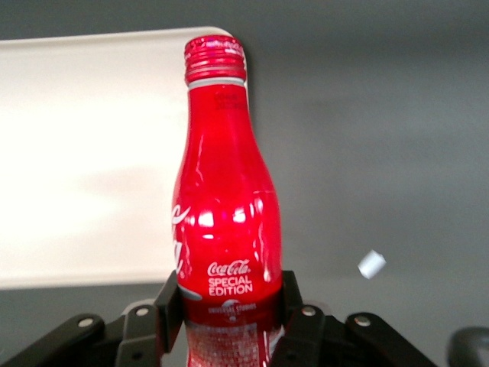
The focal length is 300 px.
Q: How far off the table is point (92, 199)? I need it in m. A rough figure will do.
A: 0.00 metres
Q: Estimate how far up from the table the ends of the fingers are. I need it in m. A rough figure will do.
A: 0.18 metres
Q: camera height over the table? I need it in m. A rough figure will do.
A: 0.32 metres
